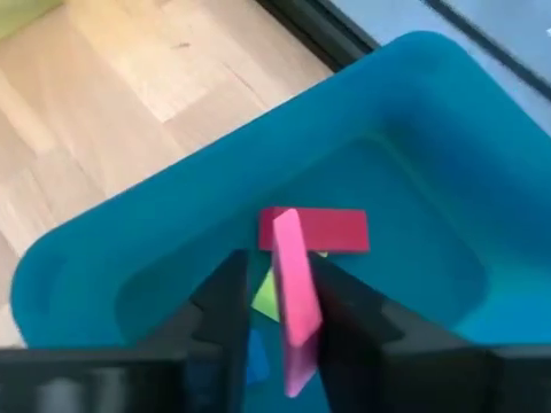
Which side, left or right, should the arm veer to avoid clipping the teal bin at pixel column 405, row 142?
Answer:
left
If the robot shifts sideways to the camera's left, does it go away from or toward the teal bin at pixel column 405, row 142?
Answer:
away from
